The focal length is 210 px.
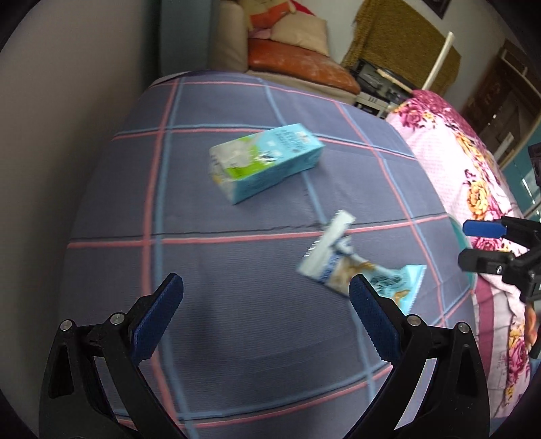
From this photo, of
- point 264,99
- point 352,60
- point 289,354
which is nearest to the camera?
point 289,354

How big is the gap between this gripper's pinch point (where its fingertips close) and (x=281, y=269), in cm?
5.1

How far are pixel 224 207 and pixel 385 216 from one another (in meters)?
0.210

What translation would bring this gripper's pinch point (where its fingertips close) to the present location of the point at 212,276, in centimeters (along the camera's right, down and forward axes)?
(-4.2, 1.1, 3.1)

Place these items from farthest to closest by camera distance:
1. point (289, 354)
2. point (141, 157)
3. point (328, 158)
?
point (328, 158)
point (141, 157)
point (289, 354)

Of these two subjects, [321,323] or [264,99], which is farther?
[264,99]

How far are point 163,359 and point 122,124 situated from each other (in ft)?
0.975

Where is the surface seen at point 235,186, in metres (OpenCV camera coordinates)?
(-0.025, -0.029, 0.178)

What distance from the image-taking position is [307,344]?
5.84 inches

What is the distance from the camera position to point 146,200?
0.181 metres

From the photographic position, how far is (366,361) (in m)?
0.146

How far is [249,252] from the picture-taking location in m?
0.180

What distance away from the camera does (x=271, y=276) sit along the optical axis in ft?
0.568

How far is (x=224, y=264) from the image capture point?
0.554 feet

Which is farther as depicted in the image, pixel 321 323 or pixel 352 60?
pixel 352 60

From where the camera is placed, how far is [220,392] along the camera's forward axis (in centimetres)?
11.4

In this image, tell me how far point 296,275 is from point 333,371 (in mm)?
98

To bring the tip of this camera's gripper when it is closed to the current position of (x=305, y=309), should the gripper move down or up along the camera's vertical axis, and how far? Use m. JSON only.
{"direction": "down", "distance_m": 0.042}

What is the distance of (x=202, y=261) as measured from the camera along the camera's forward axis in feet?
0.544

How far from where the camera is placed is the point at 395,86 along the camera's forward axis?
3.604 feet

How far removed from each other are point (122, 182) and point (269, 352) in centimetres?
21.7

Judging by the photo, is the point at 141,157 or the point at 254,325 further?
the point at 141,157

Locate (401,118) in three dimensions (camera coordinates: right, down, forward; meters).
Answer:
(0.561, -0.417, 0.641)

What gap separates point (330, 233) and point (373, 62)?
1.802 metres

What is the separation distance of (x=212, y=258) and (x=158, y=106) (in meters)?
0.257

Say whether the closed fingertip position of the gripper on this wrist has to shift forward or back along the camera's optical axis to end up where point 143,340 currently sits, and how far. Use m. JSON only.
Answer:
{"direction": "back", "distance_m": 0.070}

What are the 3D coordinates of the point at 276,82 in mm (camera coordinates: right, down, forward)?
(57, -652, 833)
